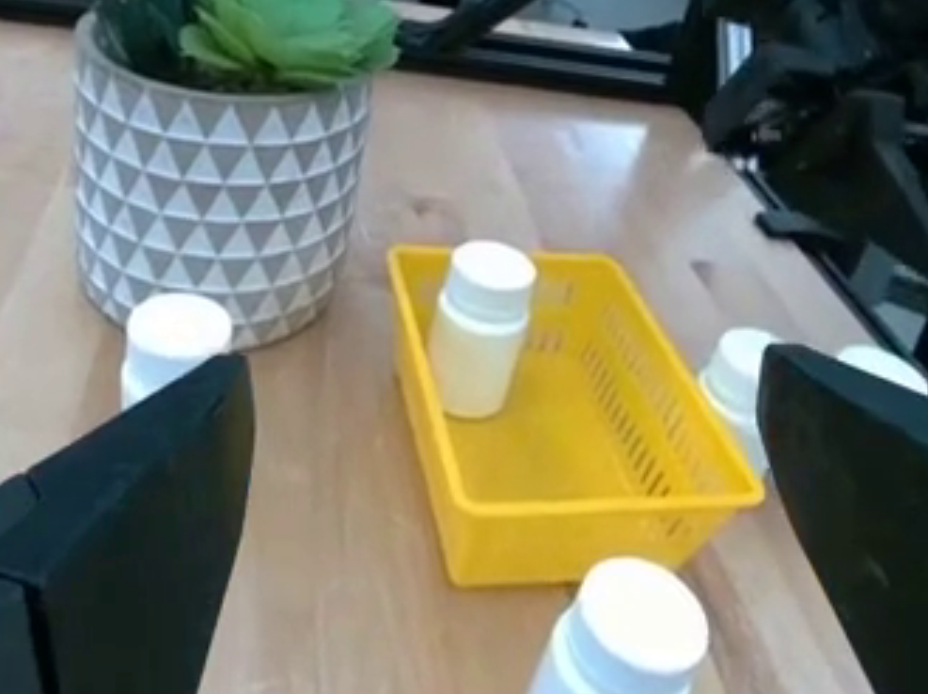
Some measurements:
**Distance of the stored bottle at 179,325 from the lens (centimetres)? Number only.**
32.0

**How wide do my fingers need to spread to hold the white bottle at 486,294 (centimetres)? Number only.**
3.8

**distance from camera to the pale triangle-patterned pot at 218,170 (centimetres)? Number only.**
36.7

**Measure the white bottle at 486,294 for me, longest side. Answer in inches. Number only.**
3.1

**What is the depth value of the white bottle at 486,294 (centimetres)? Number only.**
37.9

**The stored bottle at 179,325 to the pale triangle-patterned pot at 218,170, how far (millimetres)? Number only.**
74

